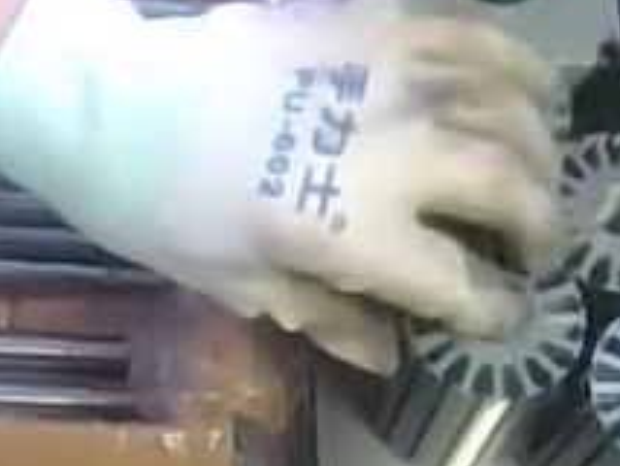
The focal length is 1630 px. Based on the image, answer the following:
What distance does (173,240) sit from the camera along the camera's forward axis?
1.454 ft

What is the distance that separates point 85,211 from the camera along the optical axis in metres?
0.448

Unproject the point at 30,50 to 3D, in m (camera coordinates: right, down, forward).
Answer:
(-0.075, -0.049, 0.433)

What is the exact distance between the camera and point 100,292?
2.197ft

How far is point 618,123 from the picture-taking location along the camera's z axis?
525mm

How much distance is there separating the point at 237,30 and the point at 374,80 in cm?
4.1

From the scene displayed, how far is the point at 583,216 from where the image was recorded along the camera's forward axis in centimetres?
50.5

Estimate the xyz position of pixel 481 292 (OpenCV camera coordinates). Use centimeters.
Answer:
(4.8, 1.7, 46.3)

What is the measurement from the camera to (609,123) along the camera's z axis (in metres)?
0.526

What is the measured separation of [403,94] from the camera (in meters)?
0.439

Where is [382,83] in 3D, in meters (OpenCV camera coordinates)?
(0.019, -0.040, 0.437)

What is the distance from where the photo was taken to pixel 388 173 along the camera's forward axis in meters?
0.427

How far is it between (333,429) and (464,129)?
0.451 feet

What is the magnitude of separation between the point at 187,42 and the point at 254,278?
0.067m

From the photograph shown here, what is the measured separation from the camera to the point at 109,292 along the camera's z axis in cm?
67.0
